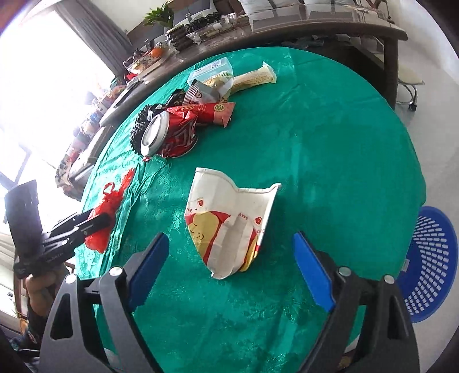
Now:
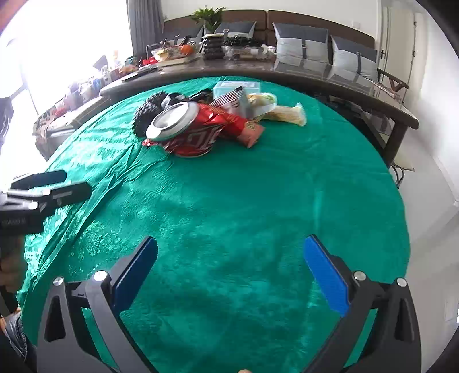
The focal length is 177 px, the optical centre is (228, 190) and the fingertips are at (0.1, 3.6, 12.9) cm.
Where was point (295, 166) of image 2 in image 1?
[269, 128]
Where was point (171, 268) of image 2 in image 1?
[185, 250]
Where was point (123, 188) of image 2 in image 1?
[141, 201]
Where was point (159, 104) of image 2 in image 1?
[146, 119]
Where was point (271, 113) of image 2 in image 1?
[239, 84]
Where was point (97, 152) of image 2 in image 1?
[115, 180]
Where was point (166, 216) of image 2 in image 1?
[175, 211]
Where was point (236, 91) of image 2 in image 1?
[194, 84]
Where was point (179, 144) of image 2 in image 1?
[170, 148]
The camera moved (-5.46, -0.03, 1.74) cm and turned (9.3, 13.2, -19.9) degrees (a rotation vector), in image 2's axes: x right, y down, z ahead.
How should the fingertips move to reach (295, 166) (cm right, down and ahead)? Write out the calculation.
In image 1: (269, 128)
Lens distortion: small
With the camera's turn undone = (269, 128) rotated by (-9.3, -13.2, 19.9) degrees = (240, 169)
Shift in x = 240 - 295 = -55 px
Pixels from centre = 240 - 228 = 12 px
Depth = (focal length * move right - pixels from centre * move ahead) / shift = (177 * (-5.46) - 12 * 1.74) / (-55) = (-966.42 - 20.88) / (-55) = -987.3 / (-55) = 18.0 cm
Right of the camera ≈ 7.1 cm
Down from the camera ≈ -2.5 cm
Offset = (right, down, depth) - fingertips = (7.1, -2.5, 18.0) - (0.1, 3.6, 12.9) = (7.0, -6.1, 5.1) cm
If I closed now, would that point be between the fingertips? no
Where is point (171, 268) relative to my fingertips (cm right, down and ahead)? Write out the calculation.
In image 1: (185, 250)
Lens distortion: large, but it has little effect on this depth
With the camera's turn undone = (185, 250) rotated by (-9.3, -13.2, 19.9) degrees = (107, 262)
Shift in x = 107 - 171 = -64 px
Pixels from centre = 107 - 228 = -121 px
Depth = (focal length * move right - pixels from centre * move ahead) / shift = (177 * (-5.46) - (-121) * 1.74) / (-64) = (-966.42 - (-210.54)) / (-64) = -755.88 / (-64) = 11.8 cm
Right of the camera ≈ -4.3 cm
Down from the camera ≈ 5.9 cm
Offset = (right, down, depth) - fingertips = (-4.3, 5.9, 11.8) - (0.1, 3.6, 12.9) = (-4.4, 2.3, -1.1) cm
If I closed now, would that point be between the fingertips? no
